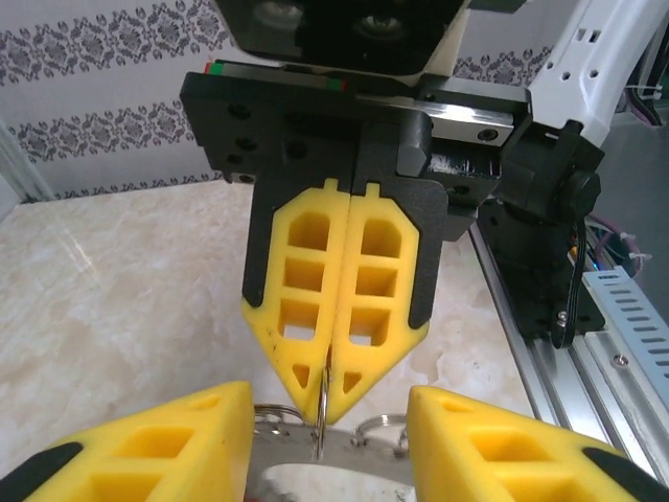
Question: is the point at [604, 24] further away than 10 cm from cam
Answer: Yes.

Question: How much is the distance from the point at [245, 378] to the point at [604, 24]? Use cm.
Answer: Approx. 40.0 cm.

Question: Check the photo: how much farther is the point at [105, 311] than the point at [245, 378]? Use cm.
Answer: Approx. 9.4 cm.

